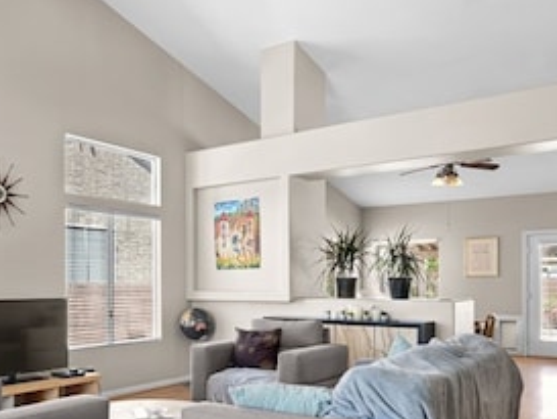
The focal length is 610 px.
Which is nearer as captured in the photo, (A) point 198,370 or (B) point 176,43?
(A) point 198,370

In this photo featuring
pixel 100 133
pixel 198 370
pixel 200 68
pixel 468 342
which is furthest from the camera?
pixel 200 68

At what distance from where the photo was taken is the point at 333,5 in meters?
6.42

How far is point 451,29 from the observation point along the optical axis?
650 cm

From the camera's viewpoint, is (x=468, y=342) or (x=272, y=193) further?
(x=272, y=193)

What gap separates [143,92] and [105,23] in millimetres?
834

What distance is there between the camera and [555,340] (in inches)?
402

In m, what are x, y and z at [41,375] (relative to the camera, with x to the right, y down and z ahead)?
(-2.07, 1.44, 4.99)

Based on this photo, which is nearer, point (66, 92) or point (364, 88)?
point (66, 92)

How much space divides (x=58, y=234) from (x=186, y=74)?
286cm

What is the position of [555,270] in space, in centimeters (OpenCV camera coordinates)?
(425, 103, 1039)

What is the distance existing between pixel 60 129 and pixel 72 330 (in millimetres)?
2018

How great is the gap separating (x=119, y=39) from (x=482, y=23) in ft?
11.9

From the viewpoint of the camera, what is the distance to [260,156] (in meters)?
7.03

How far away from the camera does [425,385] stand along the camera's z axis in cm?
235

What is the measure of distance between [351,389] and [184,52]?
229 inches

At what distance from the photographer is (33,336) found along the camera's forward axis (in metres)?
5.01

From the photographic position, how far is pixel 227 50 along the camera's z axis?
7.27m

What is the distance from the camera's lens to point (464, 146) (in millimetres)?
5972

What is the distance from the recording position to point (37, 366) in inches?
196

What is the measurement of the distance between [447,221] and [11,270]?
799 cm

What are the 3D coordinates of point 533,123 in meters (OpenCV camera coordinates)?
(2.09, -0.68, 5.71)

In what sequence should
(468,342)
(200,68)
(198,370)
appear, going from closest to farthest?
1. (468,342)
2. (198,370)
3. (200,68)
